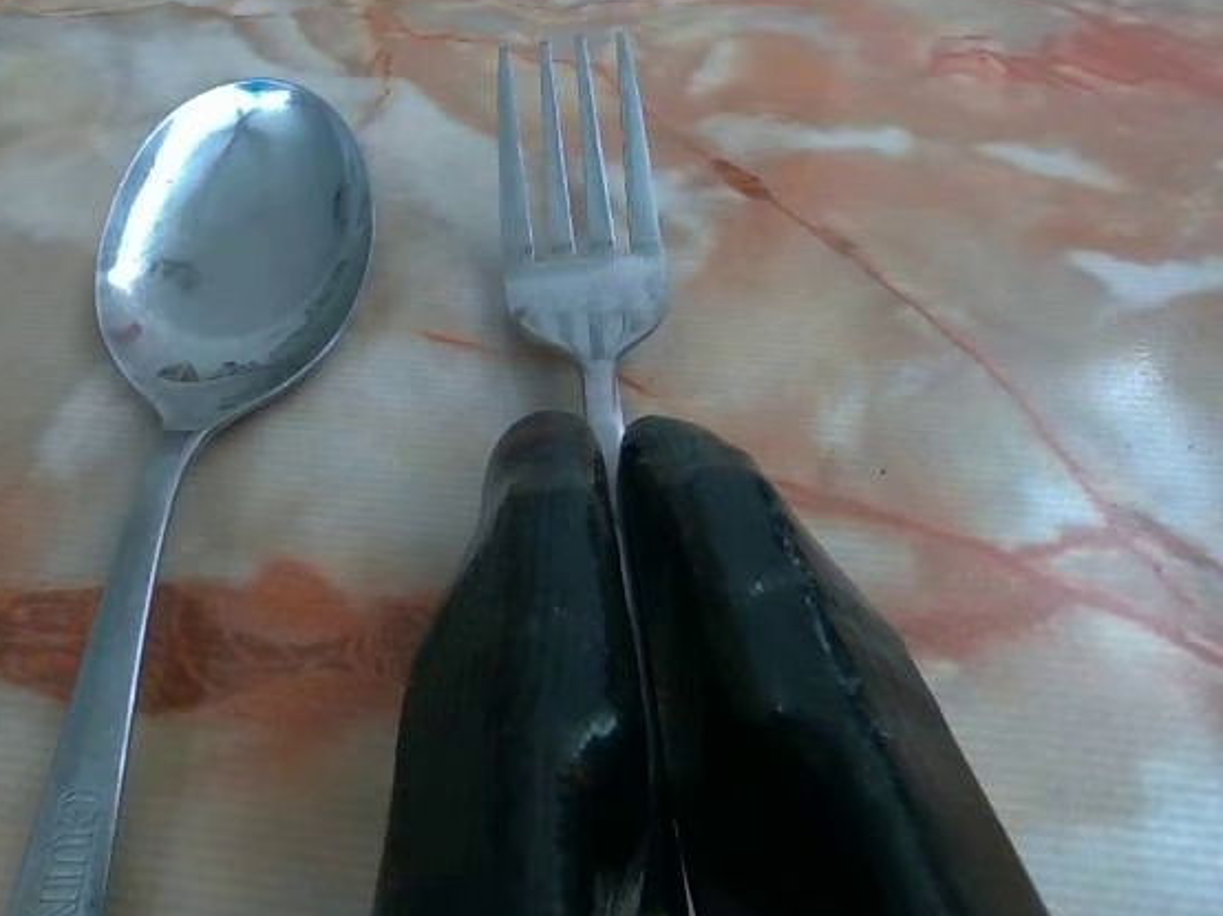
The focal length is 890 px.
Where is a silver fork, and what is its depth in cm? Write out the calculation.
Location: (588, 296)
Edges: (504, 269), (664, 257)
Size in pixels = sqrt((664 - 504)**2 + (269 - 257)**2) = 160 px
Physical size ~ 2.4 cm
Distance = focal length * physical size / size in pixels = 890 * 2.4 / 160 = 13.3 cm
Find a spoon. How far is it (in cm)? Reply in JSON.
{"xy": [239, 230], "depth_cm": 11.9}
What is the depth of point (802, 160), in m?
0.149
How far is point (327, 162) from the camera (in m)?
0.126
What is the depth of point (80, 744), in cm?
8.8
